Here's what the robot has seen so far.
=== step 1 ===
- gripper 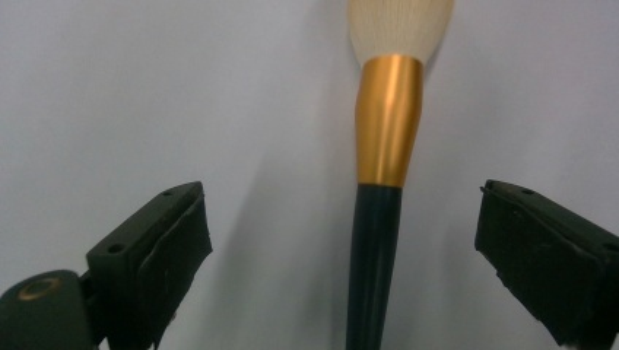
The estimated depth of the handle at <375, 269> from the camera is 0.113 m.
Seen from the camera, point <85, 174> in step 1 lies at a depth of 0.134 m.
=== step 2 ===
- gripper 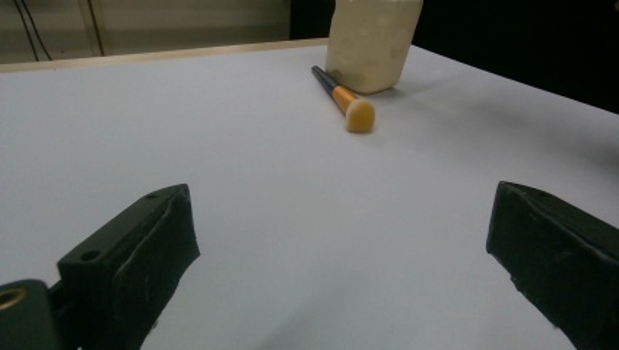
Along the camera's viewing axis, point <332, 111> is 0.343 m out.
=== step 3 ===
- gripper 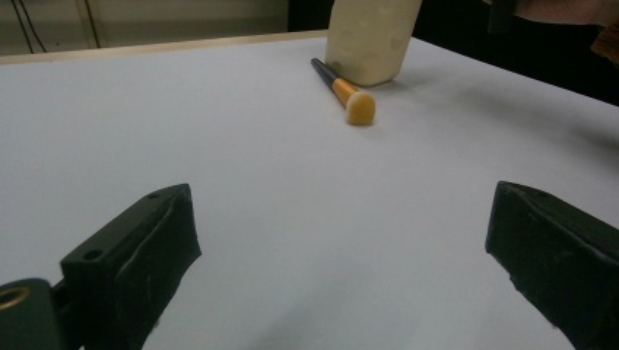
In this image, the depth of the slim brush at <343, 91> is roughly 0.336 m.
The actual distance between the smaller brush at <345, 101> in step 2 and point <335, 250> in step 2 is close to 0.192 m.
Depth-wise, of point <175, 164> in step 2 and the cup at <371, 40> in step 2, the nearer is point <175, 164> in step 2.
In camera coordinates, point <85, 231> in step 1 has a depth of 0.131 m.
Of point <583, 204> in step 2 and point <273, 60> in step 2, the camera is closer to point <583, 204> in step 2.
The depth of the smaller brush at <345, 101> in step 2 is 0.335 m.
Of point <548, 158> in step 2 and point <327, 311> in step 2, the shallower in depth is point <327, 311> in step 2.
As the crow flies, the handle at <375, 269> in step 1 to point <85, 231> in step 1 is 0.119 m.
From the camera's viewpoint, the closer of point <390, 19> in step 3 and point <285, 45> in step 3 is point <390, 19> in step 3.
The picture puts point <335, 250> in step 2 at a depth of 0.189 m.
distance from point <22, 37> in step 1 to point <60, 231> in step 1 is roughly 0.090 m
